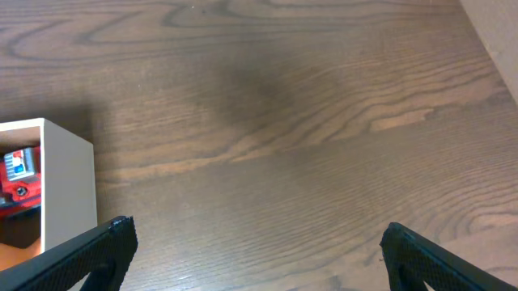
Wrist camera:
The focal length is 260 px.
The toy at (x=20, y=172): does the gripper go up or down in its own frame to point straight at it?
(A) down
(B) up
(A)

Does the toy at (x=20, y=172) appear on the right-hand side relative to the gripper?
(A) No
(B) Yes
(A)

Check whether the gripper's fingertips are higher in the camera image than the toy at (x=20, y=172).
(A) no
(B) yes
(A)

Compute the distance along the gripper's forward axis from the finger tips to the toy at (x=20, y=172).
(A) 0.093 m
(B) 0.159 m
(B)

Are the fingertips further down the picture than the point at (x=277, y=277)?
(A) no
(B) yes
(A)

